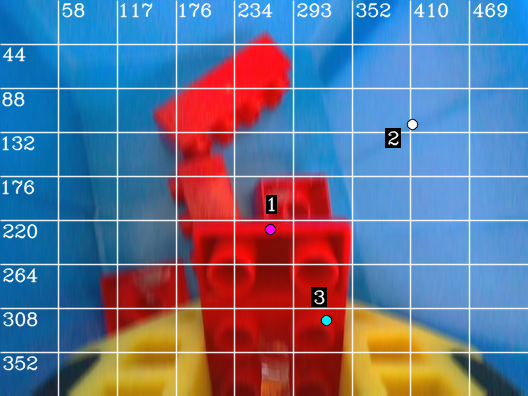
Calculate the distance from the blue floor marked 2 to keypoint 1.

The distance is about 8.5 centimeters.

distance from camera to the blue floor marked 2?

It's roughly 12.2 centimeters from the lens.

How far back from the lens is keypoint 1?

Its depth is about 6.7 centimeters.

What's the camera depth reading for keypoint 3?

Roughly 7.0 centimeters.

